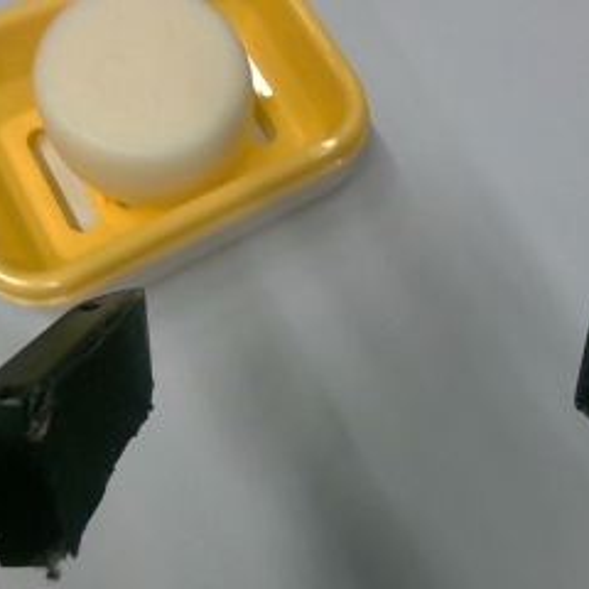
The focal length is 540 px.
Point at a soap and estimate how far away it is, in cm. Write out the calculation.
Location: (143, 94)
Opposite edges: (38, 103), (251, 103)
Span in the image = 251 - 38 = 213 px
Real span ≈ 6.1 cm
Depth = focal length · real span / span in the image = 540 · 6.1 / 213 = 15.5 cm
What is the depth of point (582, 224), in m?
0.213
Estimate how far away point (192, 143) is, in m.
0.152
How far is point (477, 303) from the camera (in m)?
0.200
